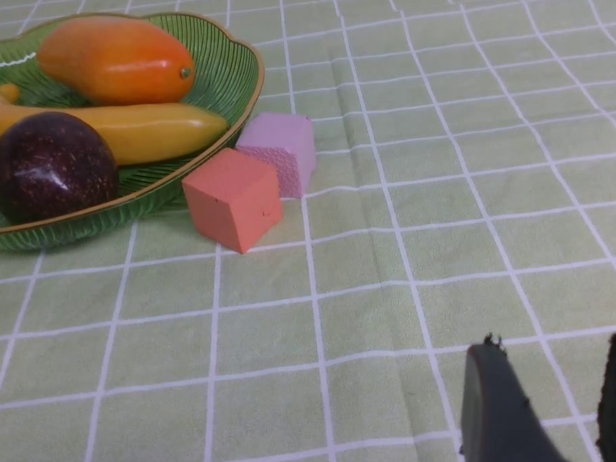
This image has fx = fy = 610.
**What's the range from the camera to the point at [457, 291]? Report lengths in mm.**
290 millimeters

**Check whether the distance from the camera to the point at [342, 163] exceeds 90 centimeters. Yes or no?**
no

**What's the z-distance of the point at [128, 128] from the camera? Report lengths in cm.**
36.0 centimeters

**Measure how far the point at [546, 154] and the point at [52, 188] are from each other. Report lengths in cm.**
27.3 centimeters

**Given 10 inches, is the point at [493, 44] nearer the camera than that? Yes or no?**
no

